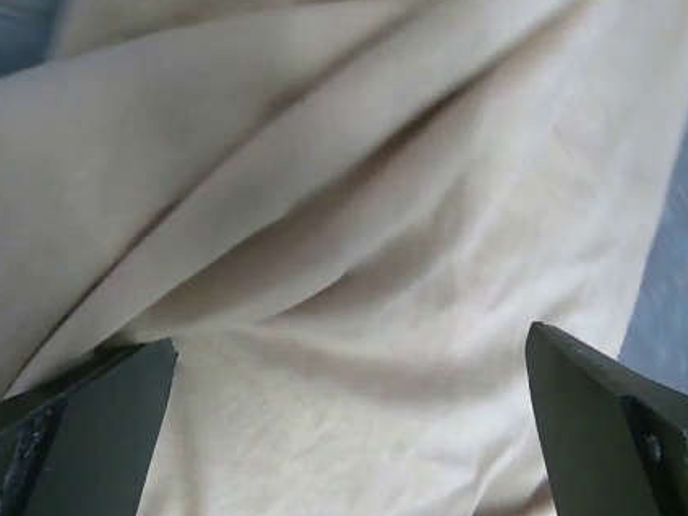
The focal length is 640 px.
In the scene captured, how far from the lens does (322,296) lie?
0.535ft

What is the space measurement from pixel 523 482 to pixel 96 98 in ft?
0.712

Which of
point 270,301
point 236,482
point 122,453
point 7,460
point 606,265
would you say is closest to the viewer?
point 7,460

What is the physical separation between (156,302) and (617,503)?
0.310 feet

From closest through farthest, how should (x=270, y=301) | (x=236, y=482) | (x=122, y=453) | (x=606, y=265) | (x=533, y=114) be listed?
(x=122, y=453) → (x=270, y=301) → (x=236, y=482) → (x=533, y=114) → (x=606, y=265)

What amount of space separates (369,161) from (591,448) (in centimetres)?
8.4

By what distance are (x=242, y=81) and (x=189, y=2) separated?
1.9 cm

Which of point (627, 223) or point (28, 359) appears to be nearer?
point (28, 359)

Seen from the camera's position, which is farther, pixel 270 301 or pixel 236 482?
pixel 236 482

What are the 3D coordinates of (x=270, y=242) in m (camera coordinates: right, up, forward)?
(-0.017, 0.004, 0.147)

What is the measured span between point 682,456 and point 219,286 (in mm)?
95

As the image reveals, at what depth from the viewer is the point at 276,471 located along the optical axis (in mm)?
174

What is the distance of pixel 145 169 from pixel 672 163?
0.226 m

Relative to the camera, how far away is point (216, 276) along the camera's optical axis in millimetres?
141

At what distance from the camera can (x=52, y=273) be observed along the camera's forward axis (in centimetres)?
12.2

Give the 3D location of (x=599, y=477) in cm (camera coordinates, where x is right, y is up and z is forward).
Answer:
(4.3, -3.7, 10.5)

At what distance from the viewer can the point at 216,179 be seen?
0.133 metres

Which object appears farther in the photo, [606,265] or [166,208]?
[606,265]

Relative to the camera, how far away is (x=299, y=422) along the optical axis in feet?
0.574

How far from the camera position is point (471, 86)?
172 millimetres

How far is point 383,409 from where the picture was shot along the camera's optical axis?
19.2 cm

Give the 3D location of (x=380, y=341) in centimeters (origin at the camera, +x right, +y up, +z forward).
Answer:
(1.0, -2.4, 18.2)

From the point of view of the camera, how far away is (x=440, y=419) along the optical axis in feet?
0.685
